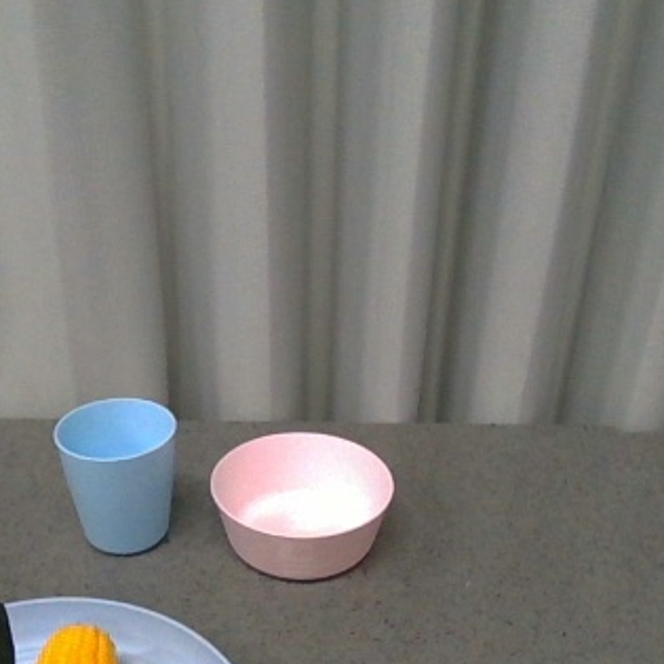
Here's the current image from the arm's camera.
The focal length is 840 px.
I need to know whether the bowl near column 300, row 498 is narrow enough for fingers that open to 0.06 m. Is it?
nope
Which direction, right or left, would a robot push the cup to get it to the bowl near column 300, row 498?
right
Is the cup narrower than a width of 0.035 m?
nope
